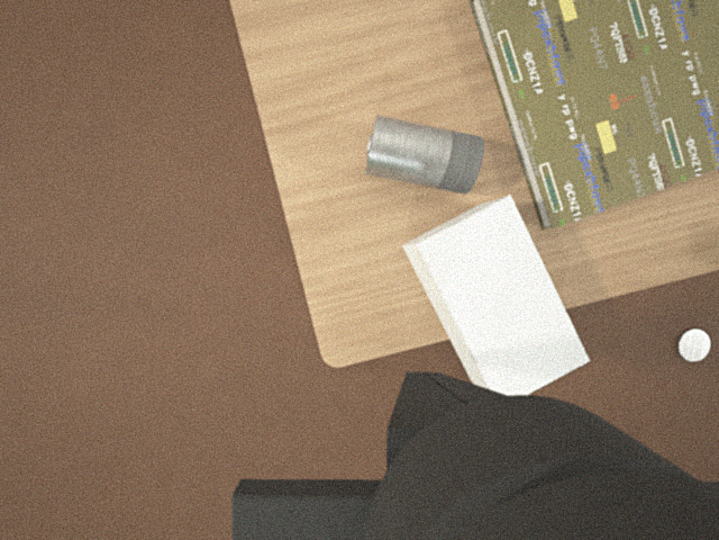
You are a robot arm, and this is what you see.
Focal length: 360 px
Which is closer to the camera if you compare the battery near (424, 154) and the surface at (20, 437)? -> battery near (424, 154)
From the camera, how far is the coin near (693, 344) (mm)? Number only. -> 239
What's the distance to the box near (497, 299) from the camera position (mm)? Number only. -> 186
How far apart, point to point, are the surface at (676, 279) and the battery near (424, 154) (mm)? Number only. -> 194
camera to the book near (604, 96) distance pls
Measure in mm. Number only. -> 215
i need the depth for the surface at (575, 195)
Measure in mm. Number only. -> 218
